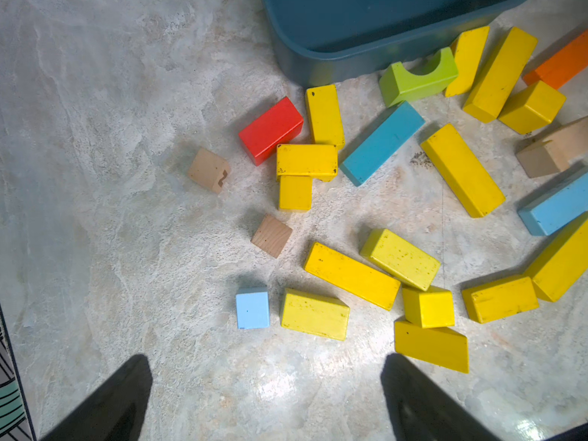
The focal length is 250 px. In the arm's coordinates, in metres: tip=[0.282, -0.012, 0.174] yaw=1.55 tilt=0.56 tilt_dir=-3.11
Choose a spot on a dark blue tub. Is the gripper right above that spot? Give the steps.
Dark blue tub: at (342, 33)
Spot straight below the gripper: (272, 285)
Offset right in the picture ≈ 0.077 m
Offset up in the picture ≈ 0.248 m
Picture right, in the arm's axes = (cos(yaw), sin(yaw)) = (cos(1.55), sin(1.55)) = (0.021, 1.000)
Picture up, in the arm's axes = (-sin(yaw), cos(yaw)) = (-1.000, 0.021)
Move = offset right × picture right + offset up × picture up = 0.077 × (0.021, 1.000) + 0.248 × (-1.000, 0.021) = (-0.246, 0.082) m
New position = tip + move = (0.282, -0.012) + (-0.246, 0.082) = (0.036, 0.070) m
Length of the move = √((-0.246)² + 0.082²) = 0.259 m
Lined up (within 0.02 m)? 0.259 ≥ 0.02, so no
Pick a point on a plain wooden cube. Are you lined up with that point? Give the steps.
Plain wooden cube: at (208, 171)
Spot straight below the gripper: (272, 285)
Offset right in the picture ≈ -0.058 m
Offset up in the picture ≈ 0.103 m
Picture right, in the arm's axes = (cos(yaw), sin(yaw)) = (cos(1.55), sin(1.55)) = (0.021, 1.000)
Picture up, in the arm's axes = (-sin(yaw), cos(yaw)) = (-1.000, 0.021)
Move = offset right × picture right + offset up × picture up = -0.058 × (0.021, 1.000) + 0.103 × (-1.000, 0.021) = (-0.104, -0.056) m
New position = tip + move = (0.282, -0.012) + (-0.104, -0.056) = (0.178, -0.068) m
Length of the move = √((-0.104)² + (-0.056)²) = 0.118 m
Lined up (within 0.02 m)? 0.118 ≥ 0.02, so no
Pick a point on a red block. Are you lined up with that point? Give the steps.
Red block: at (276, 127)
Spot straight below the gripper: (272, 285)
Offset right in the picture ≈ 0.006 m
Offset up in the picture ≈ 0.142 m
Picture right, in the arm's axes = (cos(yaw), sin(yaw)) = (cos(1.55), sin(1.55)) = (0.021, 1.000)
Picture up, in the arm's axes = (-sin(yaw), cos(yaw)) = (-1.000, 0.021)
Move = offset right × picture right + offset up × picture up = 0.006 × (0.021, 1.000) + 0.142 × (-1.000, 0.021) = (-0.142, 0.009) m
New position = tip + move = (0.282, -0.012) + (-0.142, 0.009) = (0.140, -0.003) m
Length of the move = √((-0.142)² + 0.009²) = 0.142 m
Lined up (within 0.02 m)? 0.142 ≥ 0.02, so no
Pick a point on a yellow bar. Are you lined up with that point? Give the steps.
Yellow bar: at (334, 267)
Spot straight below the gripper: (272, 285)
Offset right in the picture ≈ 0.061 m
Offset up in the picture ≈ 0.018 m
Picture right, in the arm's axes = (cos(yaw), sin(yaw)) = (cos(1.55), sin(1.55)) = (0.021, 1.000)
Picture up, in the arm's axes = (-sin(yaw), cos(yaw)) = (-1.000, 0.021)
Move = offset right × picture right + offset up × picture up = 0.061 × (0.021, 1.000) + 0.018 × (-1.000, 0.021) = (-0.017, 0.061) m
New position = tip + move = (0.282, -0.012) + (-0.017, 0.061) = (0.265, 0.049) m
Length of the move = √((-0.017)² + 0.061²) = 0.063 m
Lined up (within 0.02 m)? 0.063 ≥ 0.02, so no
